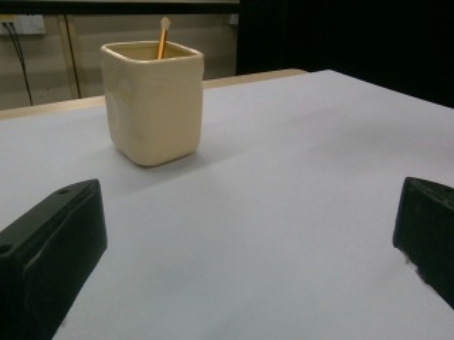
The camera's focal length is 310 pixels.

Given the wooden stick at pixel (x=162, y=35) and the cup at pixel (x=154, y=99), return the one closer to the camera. the cup
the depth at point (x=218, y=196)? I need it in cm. 29.1 cm
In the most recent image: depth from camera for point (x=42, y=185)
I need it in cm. 28.2 cm
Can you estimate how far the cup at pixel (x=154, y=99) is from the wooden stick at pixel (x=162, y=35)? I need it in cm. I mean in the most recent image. 9.9 cm
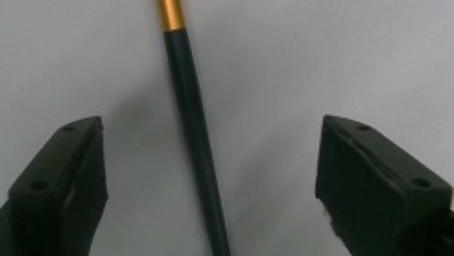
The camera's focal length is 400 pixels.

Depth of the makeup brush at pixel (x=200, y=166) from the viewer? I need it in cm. 13.4 cm
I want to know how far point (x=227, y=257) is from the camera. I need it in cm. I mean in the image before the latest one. 22.9 cm
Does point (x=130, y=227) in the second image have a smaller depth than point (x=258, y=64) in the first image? yes
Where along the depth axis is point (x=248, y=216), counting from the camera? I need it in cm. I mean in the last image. 14.5 cm
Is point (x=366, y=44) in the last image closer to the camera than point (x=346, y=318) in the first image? yes
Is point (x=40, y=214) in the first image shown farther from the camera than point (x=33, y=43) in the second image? no
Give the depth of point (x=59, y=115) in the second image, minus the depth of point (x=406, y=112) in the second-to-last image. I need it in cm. -40.5 cm
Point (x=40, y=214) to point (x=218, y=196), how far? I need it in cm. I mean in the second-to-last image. 22.7 cm
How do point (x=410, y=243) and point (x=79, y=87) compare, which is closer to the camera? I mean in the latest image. point (x=410, y=243)
